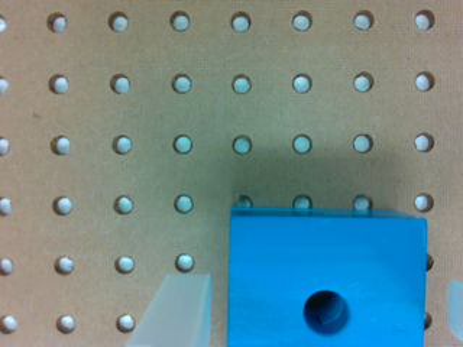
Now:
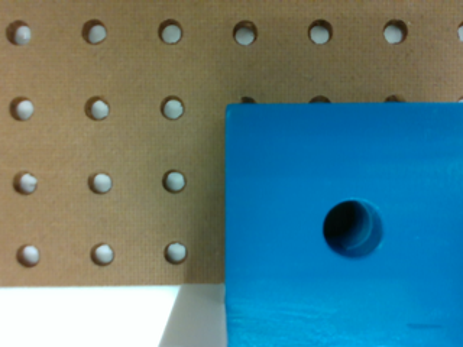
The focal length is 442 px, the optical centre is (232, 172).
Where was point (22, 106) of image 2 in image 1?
[62, 203]
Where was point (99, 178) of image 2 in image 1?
[123, 260]
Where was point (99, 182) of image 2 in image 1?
[123, 263]
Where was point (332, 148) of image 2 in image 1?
[308, 251]
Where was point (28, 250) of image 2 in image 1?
[65, 319]
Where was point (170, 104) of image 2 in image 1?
[181, 200]
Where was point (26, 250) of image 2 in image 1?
[64, 319]
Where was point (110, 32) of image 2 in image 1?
[135, 145]
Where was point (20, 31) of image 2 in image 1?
[62, 143]
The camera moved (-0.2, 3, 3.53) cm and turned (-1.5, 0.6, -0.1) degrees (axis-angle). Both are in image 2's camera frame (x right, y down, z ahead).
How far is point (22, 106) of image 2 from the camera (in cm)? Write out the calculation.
In image 1: (62, 203)
Lens distortion: small
Corrected for the turn = (62, 203) rotated by (1.5, -0.6, 0.1) degrees = (57, 191)
Shift in y = 191 - 106 = 85 px
Pixels from centre = 191 - 172 = 19 px
Depth = (focal length × move down - pixels from centre × move ahead) / shift = (442 × 3 - 19 × 3.53) / 85 = (1326 - 67.07) / 85 = 1258.93 / 85 = 14.8 cm
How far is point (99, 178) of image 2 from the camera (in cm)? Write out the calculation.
In image 1: (123, 260)
Lens distortion: small
Corrected for the turn = (123, 260) rotated by (1.5, -0.6, 0.1) degrees = (118, 248)
Shift in y = 248 - 178 = 70 px
Pixels from centre = 248 - 172 = 76 px
Depth = (focal length × move down - pixels from centre × move ahead) / shift = (442 × 3 - 76 × 3.53) / 70 = (1326 - 268.28) / 70 = 1057.72 / 70 = 15.1 cm
